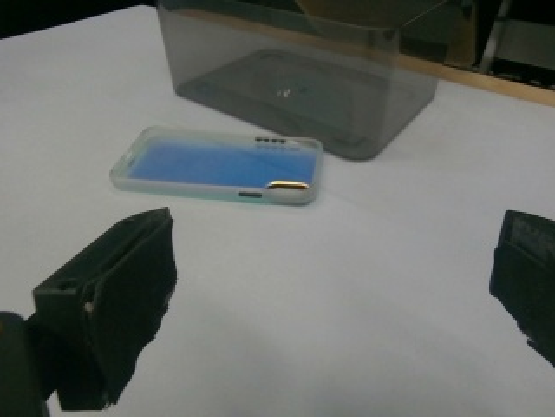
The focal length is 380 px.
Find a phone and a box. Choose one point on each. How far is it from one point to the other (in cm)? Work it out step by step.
Phone: at (261, 169), depth ≈ 28.3 cm
Box: at (295, 72), depth ≈ 27.6 cm
Difference in the image plane ≈ 7.5 cm
Depth difference = 28.3 - 27.6 = 0.7 cm
Total distance = √(difference in the image plane² + depth difference²) = √(7.5² + 0.7²) = 7.5 cm
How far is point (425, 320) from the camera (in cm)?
18.9
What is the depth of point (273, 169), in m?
0.283
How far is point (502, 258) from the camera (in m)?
0.085
